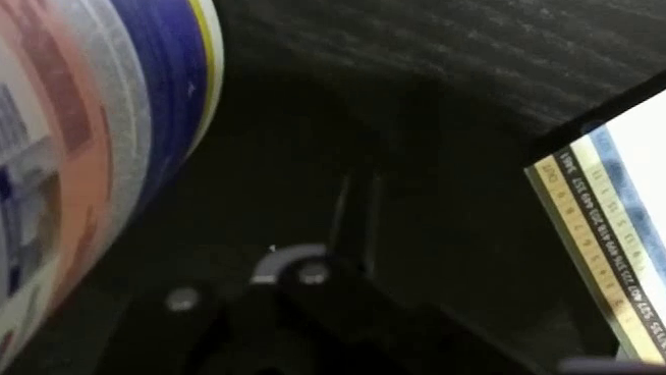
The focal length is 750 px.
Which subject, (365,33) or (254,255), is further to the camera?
(254,255)

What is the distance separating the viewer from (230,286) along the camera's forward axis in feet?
0.914

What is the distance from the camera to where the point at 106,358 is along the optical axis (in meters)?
0.102

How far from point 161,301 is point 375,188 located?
0.049m

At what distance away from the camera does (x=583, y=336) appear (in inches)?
10.71

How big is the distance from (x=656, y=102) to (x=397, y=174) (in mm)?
89

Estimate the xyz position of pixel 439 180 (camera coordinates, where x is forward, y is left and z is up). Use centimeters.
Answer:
(25.7, -3.7, 0.2)

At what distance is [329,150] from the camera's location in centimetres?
25.7

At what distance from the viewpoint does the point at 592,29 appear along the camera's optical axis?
9.15 inches

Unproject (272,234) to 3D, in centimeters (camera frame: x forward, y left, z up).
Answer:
(27.0, 2.0, -1.6)

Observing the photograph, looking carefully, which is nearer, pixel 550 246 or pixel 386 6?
pixel 386 6

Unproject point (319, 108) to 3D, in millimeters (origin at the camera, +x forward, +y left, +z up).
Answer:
(252, 4, 27)

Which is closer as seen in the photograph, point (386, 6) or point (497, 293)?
point (386, 6)

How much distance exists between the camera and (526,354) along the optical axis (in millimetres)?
278

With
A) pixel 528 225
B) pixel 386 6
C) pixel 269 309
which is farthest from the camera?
pixel 528 225

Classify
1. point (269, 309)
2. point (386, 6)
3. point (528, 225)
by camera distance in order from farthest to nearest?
point (528, 225) → point (386, 6) → point (269, 309)

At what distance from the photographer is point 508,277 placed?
0.267 meters

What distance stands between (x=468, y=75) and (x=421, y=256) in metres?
0.068

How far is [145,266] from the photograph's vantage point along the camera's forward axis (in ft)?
0.917

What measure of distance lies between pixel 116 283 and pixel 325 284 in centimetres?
18.6

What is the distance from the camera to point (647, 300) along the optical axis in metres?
0.236

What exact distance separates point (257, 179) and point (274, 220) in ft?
0.053

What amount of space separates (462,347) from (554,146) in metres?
0.171
